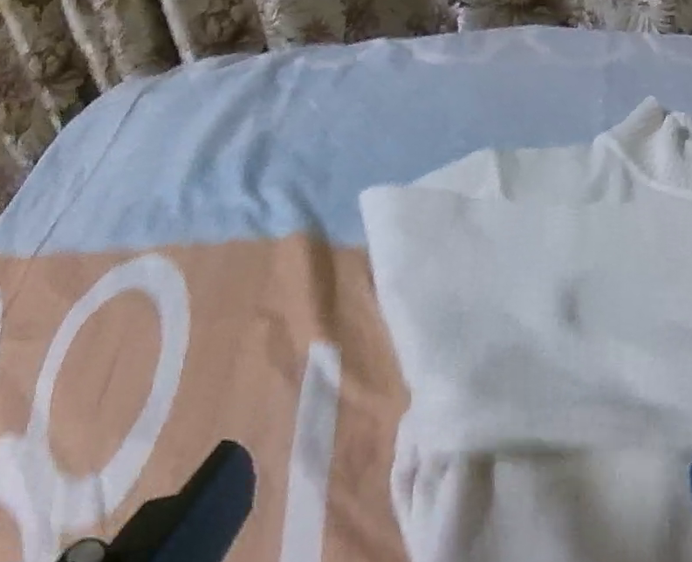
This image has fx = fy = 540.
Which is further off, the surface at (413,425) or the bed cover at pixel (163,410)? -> bed cover at pixel (163,410)
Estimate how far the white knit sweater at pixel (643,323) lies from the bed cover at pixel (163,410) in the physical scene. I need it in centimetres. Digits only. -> 20.7
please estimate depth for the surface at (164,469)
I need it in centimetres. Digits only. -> 20.9
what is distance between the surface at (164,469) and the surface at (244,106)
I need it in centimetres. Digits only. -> 26.8
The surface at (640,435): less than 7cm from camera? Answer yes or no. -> No.
